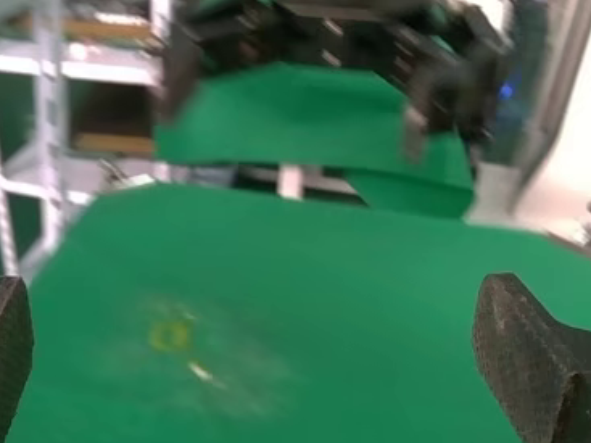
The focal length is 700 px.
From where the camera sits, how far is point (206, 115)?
1.312 metres

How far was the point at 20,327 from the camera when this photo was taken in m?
0.138

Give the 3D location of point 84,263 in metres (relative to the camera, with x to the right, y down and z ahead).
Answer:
(-0.215, 0.042, 0.689)

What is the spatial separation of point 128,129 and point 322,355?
4.230 ft

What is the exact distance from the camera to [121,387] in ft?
1.817

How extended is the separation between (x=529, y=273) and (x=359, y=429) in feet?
1.033

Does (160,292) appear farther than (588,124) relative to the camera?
No

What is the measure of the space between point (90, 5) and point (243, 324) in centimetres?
132.8

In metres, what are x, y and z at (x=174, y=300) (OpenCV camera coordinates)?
(-0.117, 0.076, 0.660)

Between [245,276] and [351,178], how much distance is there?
0.716 metres

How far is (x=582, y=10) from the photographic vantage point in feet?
5.596

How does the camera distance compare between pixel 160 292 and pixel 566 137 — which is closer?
pixel 160 292

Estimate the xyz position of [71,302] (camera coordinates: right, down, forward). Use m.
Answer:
(-0.211, 0.076, 0.634)

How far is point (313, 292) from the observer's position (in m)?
0.700

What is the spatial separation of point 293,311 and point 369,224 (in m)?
0.193

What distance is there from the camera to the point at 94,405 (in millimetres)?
533

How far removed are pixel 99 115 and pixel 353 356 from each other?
1.373m

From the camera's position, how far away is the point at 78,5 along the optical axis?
1.698 meters

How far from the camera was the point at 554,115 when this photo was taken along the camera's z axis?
1.838 meters

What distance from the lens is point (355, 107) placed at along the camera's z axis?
1.323m
